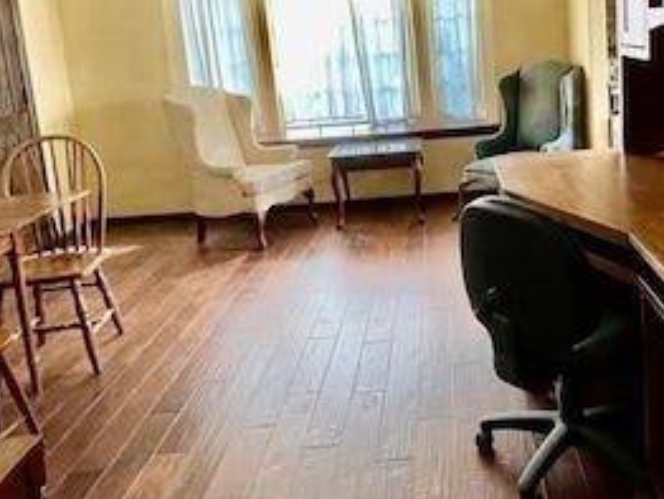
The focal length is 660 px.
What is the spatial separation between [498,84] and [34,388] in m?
3.34

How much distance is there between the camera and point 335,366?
9.95 ft

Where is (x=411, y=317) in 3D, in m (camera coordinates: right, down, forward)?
(0.42, 0.31, 3.35)

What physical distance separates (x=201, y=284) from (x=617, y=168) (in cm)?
260

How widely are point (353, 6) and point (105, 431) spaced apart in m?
3.32

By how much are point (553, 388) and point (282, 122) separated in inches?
143

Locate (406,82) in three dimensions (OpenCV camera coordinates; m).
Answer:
(0.59, -1.30, 4.97)

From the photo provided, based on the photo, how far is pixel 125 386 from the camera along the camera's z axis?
314 centimetres

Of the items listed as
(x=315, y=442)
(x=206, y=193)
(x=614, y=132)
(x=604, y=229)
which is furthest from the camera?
(x=206, y=193)

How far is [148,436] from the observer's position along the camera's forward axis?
2.75 m

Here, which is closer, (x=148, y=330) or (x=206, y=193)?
(x=148, y=330)

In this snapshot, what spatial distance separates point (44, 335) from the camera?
3730 millimetres

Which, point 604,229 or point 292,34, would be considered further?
point 292,34

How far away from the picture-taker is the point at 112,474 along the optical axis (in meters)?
2.57

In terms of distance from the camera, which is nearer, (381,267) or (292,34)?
(381,267)

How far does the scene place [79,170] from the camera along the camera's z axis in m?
5.49

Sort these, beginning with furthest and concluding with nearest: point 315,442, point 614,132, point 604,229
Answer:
point 614,132, point 315,442, point 604,229

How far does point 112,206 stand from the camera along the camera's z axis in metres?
5.65

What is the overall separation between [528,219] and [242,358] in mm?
1905

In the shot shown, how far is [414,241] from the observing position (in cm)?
444

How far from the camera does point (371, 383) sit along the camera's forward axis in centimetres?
284

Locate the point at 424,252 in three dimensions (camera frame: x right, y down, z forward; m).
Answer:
(0.61, -0.01, 4.22)

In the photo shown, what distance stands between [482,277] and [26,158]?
4.03 m
